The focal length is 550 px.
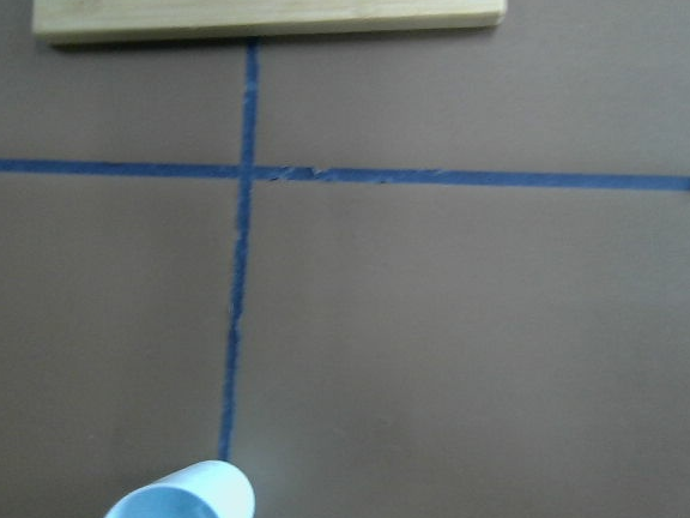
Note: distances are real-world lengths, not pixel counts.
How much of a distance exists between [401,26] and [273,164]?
5.17 inches

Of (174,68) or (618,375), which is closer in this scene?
(618,375)

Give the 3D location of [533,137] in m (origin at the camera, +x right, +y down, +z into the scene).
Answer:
(0.130, -0.084, 0.378)

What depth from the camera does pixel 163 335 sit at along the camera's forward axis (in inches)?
15.34

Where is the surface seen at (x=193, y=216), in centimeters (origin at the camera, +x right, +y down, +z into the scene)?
(-10.7, -3.0, 39.3)

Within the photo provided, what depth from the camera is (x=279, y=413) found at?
1.245 ft

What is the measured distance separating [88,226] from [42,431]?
147mm

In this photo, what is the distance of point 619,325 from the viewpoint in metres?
0.366

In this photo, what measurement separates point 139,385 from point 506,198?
0.933 ft

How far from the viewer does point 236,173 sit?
39.3 centimetres

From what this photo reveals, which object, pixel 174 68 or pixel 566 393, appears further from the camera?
pixel 174 68

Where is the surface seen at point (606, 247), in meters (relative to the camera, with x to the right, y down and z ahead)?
(0.176, -0.008, 0.369)

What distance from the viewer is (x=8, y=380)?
0.396 m

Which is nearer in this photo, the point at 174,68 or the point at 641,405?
the point at 641,405

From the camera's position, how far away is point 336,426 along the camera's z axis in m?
0.376

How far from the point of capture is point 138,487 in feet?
1.257

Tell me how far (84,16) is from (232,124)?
128 mm

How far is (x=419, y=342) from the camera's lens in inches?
14.78

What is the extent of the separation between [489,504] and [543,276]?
155mm

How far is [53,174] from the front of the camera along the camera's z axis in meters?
0.403

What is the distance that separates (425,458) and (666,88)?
300 mm
